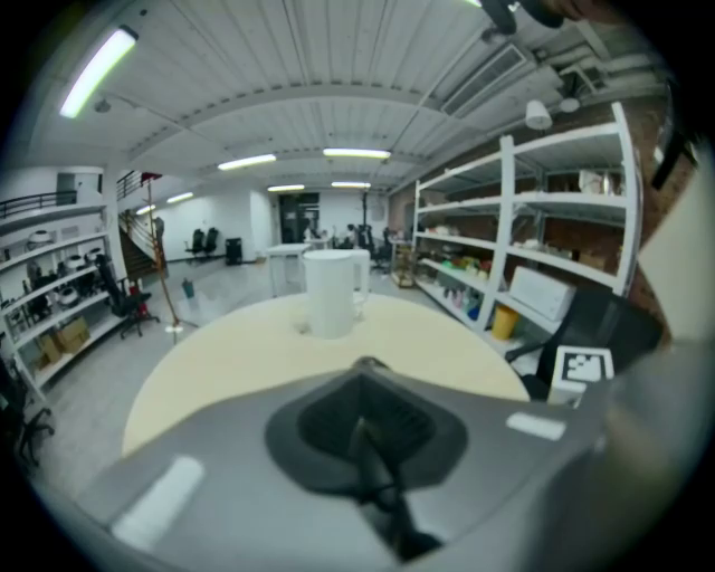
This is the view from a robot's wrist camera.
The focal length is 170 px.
The depth of point (377,275) minus the depth of point (326,295) comes out to 308 centimetres.
In the depth comparison of point (425,218) and point (379,278), the closer one is point (425,218).
Of point (321,145) and point (318,370), the one in front from the camera's view is point (318,370).
The distance from the camera to point (257,346) is 42 centimetres.
